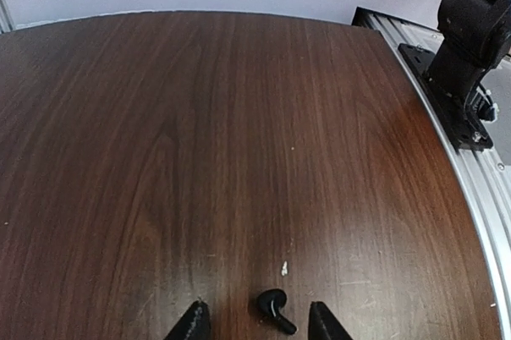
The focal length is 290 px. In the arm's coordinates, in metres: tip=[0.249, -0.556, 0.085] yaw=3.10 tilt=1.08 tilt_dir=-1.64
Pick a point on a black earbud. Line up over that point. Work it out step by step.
Black earbud: at (271, 300)
Spot straight below the gripper: (251, 331)
Error right in the image ≈ 0.011 m
Error up in the image ≈ 0.017 m
Image right, in the arm's axes = (cos(yaw), sin(yaw)) = (cos(3.10), sin(3.10)) = (-0.999, 0.042)
Image up, in the arm's axes = (-sin(yaw), cos(yaw)) = (-0.042, -0.999)
Move = error right × image right + error up × image up = 0.011 × (-0.999, 0.042) + 0.017 × (-0.042, -0.999) = (-0.012, -0.017) m
New position = tip + move = (0.249, -0.556) + (-0.012, -0.017) = (0.237, -0.573) m
Length of the move = √((-0.012)² + (-0.017)²) = 0.021 m
Lined up already (within 0.02 m)? 0.021 ≥ 0.02, so no
